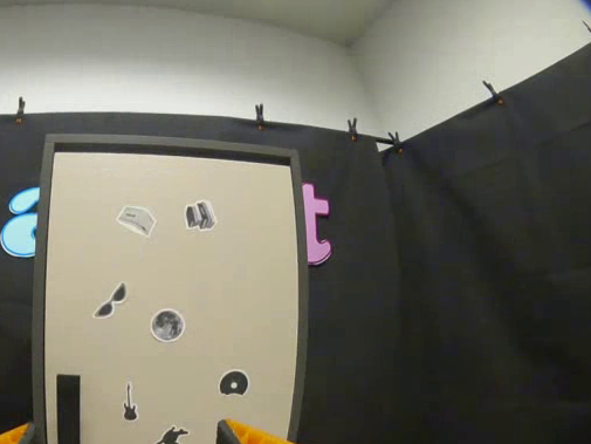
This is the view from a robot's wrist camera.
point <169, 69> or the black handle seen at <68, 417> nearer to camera The closer one is the black handle seen at <68, 417>.
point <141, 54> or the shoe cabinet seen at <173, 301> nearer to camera The closer one is the shoe cabinet seen at <173, 301>.
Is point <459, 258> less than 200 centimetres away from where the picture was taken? Yes.
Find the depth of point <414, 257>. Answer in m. It's about 1.303 metres away.
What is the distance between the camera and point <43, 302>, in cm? I'd say 38.3 centimetres.
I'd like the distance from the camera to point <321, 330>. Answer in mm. It's about 1127 millimetres away.
